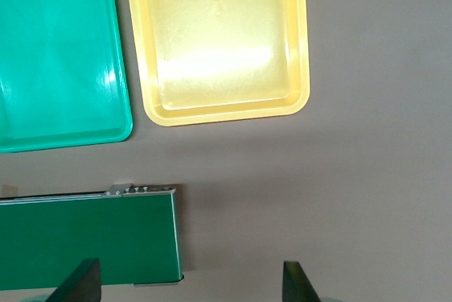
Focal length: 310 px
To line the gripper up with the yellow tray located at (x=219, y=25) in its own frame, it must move 22.8 cm up.
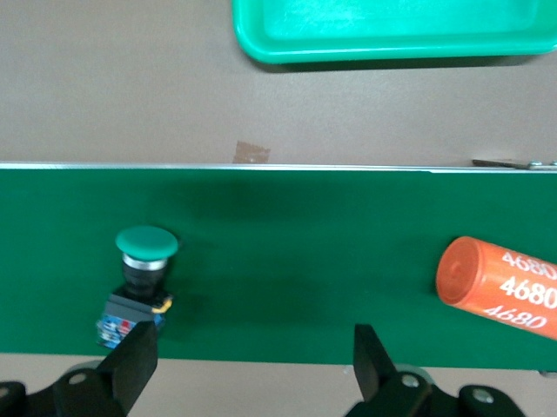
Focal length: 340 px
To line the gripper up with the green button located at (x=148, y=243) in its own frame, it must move 2.9 cm up.
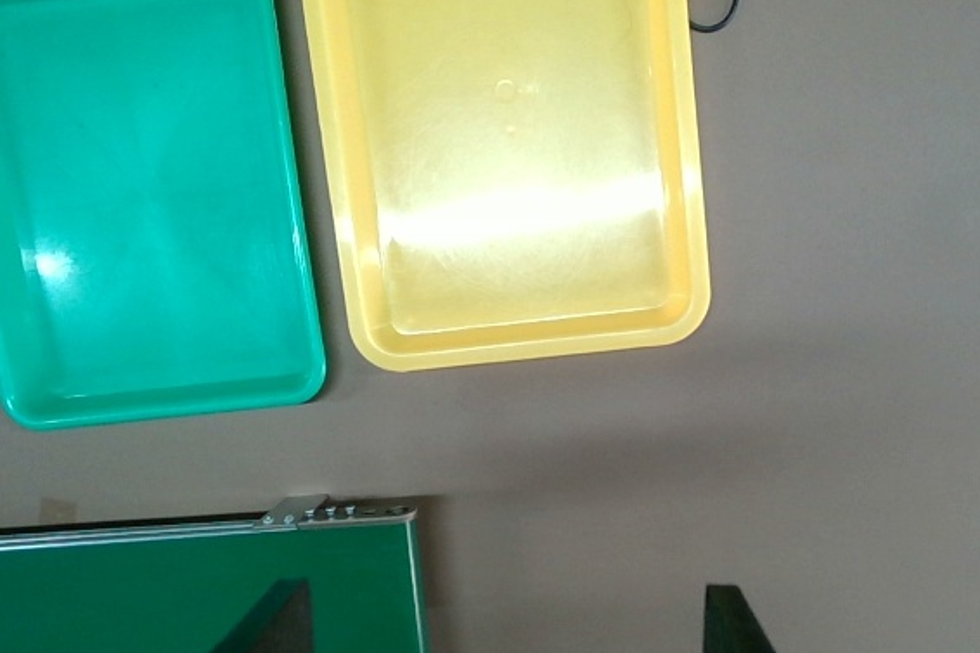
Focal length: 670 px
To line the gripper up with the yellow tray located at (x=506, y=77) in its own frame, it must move 22.6 cm up.
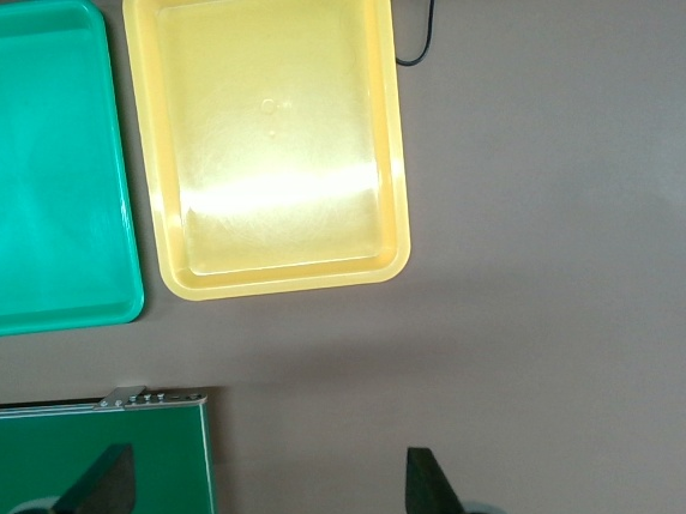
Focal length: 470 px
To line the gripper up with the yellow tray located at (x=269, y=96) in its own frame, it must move 22.6 cm up.
